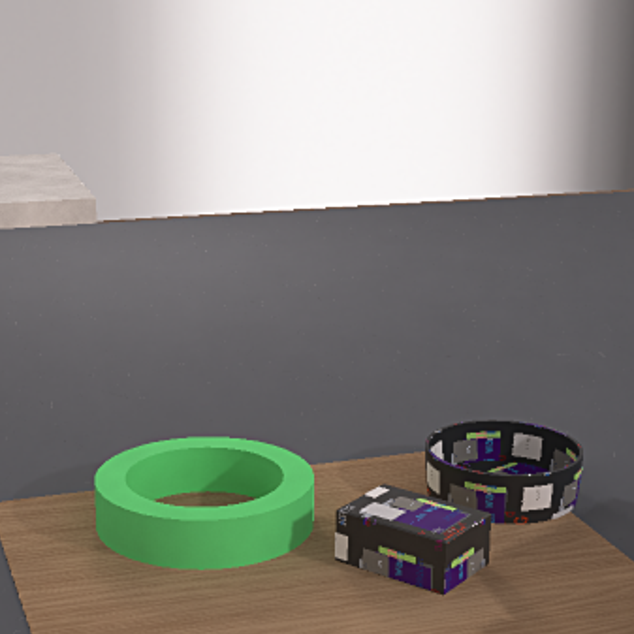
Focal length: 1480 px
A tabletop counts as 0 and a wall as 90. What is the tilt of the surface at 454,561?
~90°

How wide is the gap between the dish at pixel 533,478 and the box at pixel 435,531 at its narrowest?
~3.7 cm

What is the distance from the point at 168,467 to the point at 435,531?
~15.9 cm

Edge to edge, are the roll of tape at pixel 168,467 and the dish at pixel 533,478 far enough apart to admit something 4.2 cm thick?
yes

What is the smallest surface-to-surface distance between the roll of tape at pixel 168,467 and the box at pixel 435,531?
~2.3 cm

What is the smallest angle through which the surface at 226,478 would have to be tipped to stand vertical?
~0°

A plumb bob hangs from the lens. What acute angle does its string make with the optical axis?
~74°

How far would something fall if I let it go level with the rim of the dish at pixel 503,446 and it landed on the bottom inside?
~2.2 cm

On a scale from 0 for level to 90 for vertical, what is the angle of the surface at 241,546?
~90°

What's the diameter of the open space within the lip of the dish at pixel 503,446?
~7.4 cm

